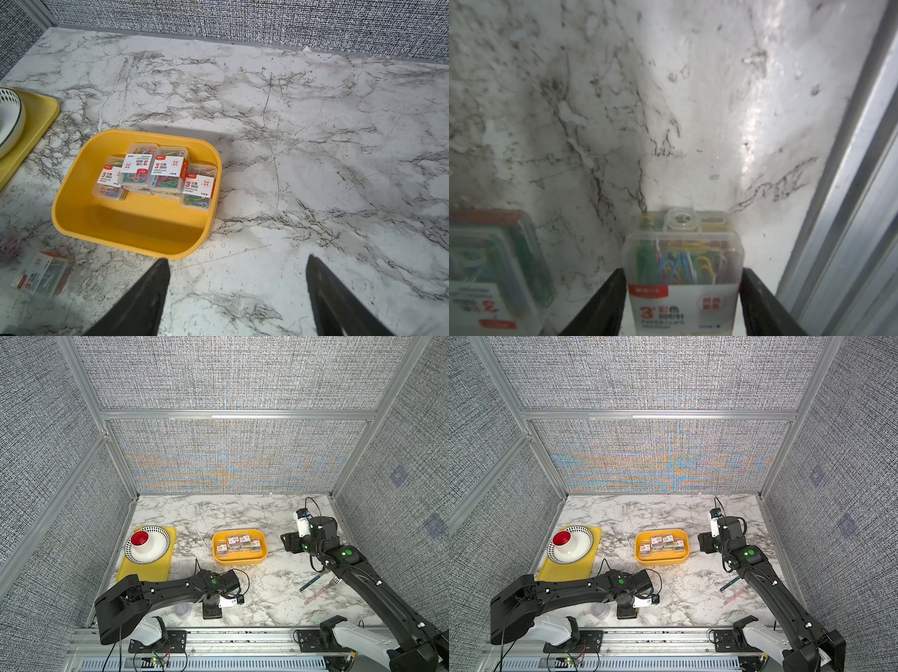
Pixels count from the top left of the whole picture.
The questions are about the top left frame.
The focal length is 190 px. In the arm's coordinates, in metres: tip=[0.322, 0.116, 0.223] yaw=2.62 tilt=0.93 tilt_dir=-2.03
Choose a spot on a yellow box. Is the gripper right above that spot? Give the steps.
Yellow box: pixel (121, 233)
Where the gripper would land: (250, 267)
Gap right in the image ≈ -0.214 m
Gap up in the image ≈ 0.045 m
Image right, in the arm's axes = (cos(yaw), sin(yaw)) = (cos(2.62), sin(2.62)) = (-0.867, 0.498)
Image up, in the arm's axes = (-sin(yaw), cos(yaw)) = (-0.498, -0.867)
Move = gap right × image right + gap up × image up = -0.214 × (-0.867, 0.498) + 0.045 × (-0.498, -0.867) = (0.163, -0.146) m
Target = tip + move = (0.322, 0.116) + (0.163, -0.146) = (0.485, -0.030) m
Length of the move = √(0.163² + (-0.146)²) = 0.219 m
Lined up (within 0.02 m)? 0.219 ≥ 0.02, so no
